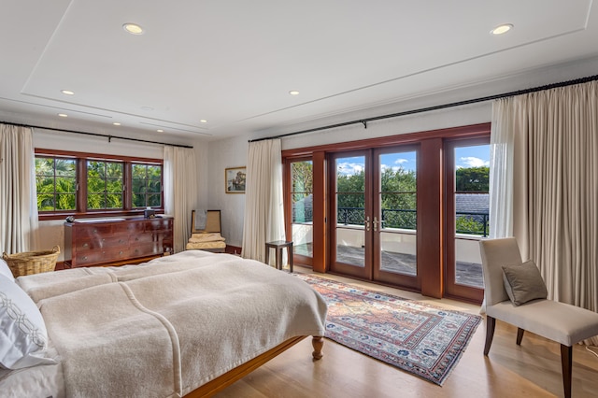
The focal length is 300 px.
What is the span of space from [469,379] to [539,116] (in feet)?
8.29

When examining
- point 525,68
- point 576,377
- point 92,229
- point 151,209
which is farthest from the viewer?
point 151,209

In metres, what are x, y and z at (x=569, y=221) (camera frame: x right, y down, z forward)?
(2.54, 0.22, 2.78)

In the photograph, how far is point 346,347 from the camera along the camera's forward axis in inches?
104

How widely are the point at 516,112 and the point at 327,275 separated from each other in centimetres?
331

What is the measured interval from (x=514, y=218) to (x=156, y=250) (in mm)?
5648

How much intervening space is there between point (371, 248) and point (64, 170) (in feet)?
17.4

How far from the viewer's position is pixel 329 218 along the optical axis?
16.2ft

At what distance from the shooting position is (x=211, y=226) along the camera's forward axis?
20.3 feet

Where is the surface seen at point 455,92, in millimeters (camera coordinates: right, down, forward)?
(1867, -1276, 3529)

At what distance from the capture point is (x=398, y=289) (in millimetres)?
4133

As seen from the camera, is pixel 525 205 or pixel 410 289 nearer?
pixel 525 205

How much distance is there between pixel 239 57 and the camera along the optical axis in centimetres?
268

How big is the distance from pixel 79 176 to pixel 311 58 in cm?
480

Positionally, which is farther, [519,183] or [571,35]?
[519,183]

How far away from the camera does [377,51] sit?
2592 mm

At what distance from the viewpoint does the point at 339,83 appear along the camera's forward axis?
3346 millimetres

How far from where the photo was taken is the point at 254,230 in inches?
219

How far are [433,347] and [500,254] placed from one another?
100cm

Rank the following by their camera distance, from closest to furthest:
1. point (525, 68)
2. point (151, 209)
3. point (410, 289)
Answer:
1. point (525, 68)
2. point (410, 289)
3. point (151, 209)

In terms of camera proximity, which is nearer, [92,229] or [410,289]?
[410,289]

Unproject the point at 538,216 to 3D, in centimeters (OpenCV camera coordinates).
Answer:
(237, 17, 293)

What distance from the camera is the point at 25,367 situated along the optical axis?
1.23 meters
